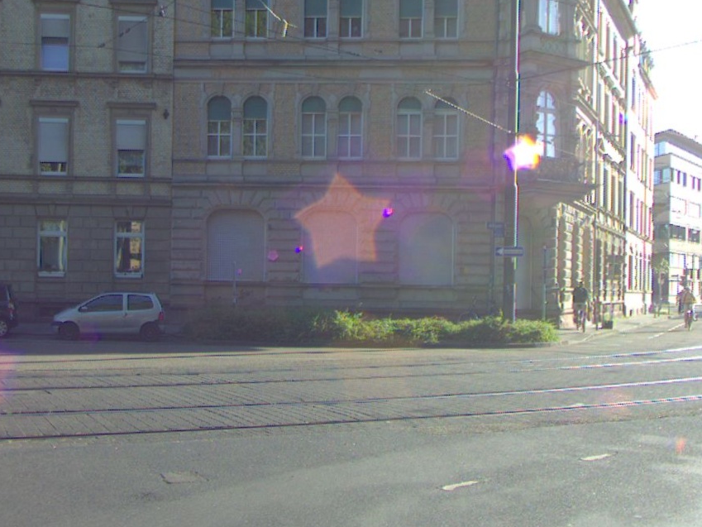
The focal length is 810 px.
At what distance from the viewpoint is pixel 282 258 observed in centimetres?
2960

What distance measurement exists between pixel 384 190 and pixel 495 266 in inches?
188

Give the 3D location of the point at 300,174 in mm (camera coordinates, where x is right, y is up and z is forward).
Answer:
(-1867, 3056, 29596)

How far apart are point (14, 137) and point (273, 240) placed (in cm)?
1002

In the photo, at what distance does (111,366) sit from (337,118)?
19.8 meters

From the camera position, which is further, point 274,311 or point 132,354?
point 274,311

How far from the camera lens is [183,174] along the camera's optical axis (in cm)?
2907

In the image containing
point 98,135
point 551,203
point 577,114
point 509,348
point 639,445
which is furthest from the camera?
point 577,114

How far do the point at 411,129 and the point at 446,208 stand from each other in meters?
3.06

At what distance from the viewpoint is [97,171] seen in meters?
28.5

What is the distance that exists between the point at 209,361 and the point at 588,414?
6.46 metres

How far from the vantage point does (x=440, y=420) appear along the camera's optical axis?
8.63 m

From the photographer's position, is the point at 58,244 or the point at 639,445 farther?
the point at 58,244

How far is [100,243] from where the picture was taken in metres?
28.5

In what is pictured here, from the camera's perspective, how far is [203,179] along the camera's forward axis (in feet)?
95.9

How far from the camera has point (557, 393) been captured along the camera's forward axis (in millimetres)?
11682

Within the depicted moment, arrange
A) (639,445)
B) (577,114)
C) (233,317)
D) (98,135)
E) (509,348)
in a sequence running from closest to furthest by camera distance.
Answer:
(639,445) < (509,348) < (233,317) < (98,135) < (577,114)

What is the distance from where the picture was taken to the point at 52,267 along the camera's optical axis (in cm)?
2813

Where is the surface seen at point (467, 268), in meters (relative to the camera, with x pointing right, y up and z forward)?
(4.05, -0.18, 30.53)

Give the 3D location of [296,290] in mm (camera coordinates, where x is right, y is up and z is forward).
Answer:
(-2023, -951, 29680)

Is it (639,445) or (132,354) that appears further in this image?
(132,354)

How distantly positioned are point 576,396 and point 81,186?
2149cm

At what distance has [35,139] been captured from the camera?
28038 millimetres
